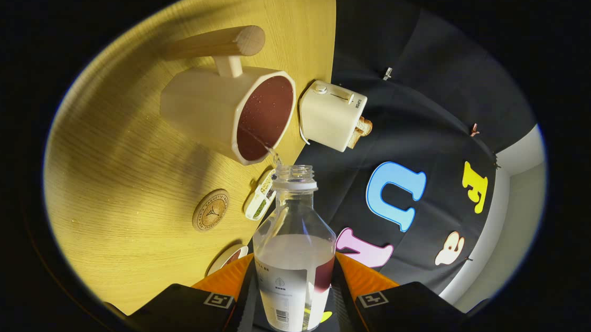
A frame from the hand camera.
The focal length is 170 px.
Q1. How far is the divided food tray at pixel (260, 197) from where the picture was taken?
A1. Roughly 0.392 meters

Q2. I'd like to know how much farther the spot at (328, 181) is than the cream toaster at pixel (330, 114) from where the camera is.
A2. Roughly 0.334 meters

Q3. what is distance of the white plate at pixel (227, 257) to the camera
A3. Roughly 0.314 meters

